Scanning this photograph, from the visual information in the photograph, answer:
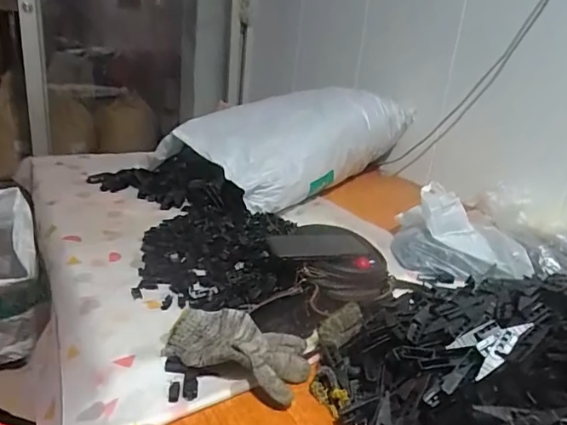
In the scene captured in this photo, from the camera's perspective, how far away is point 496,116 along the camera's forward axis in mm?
1301

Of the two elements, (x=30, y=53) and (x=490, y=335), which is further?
(x=30, y=53)

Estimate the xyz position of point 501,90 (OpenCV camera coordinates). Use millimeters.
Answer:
(556, -312, 1244)

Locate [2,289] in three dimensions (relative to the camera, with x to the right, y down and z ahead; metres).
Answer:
(-0.608, 0.167, 1.056)

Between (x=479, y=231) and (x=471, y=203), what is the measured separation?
1.097 feet

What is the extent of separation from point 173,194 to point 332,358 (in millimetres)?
641

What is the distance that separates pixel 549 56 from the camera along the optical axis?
1.175 meters

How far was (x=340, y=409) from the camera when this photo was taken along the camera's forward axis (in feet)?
1.745

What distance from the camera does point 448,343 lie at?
54.4cm

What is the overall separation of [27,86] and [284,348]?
1991 millimetres

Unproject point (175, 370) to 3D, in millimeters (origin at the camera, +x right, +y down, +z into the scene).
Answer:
(-129, 189, 583)

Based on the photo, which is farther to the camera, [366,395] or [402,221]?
[402,221]

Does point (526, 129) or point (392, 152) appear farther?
point (392, 152)

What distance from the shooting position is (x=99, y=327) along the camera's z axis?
0.658m

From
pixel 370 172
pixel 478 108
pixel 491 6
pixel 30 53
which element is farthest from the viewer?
pixel 30 53

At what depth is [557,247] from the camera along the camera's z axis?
0.988m

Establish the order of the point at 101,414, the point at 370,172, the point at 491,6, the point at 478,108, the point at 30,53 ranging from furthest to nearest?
the point at 30,53
the point at 370,172
the point at 478,108
the point at 491,6
the point at 101,414

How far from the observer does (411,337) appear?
570 millimetres

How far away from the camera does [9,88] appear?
233.0 cm

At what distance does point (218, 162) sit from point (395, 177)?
1.914ft

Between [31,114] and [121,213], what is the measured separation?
1530 mm

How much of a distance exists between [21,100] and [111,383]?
6.847 ft

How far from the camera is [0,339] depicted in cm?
123.4
